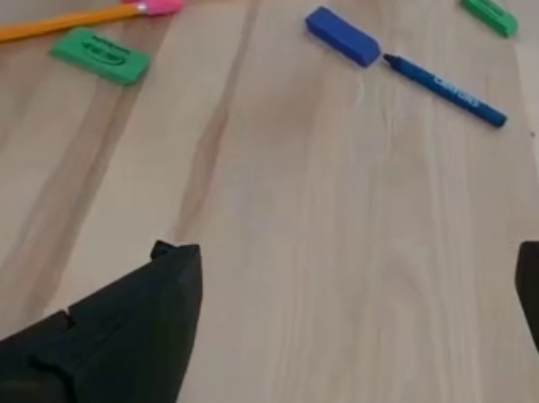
In the picture, is moving to the green eraser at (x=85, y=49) from the centre a move towards or away from the left edge?
[A] away from
[B] towards
Answer:
B
The green eraser sits toward which compass direction, west or east, if this photo was taken with the camera level and looking south?
[A] west
[B] east
Answer:
B
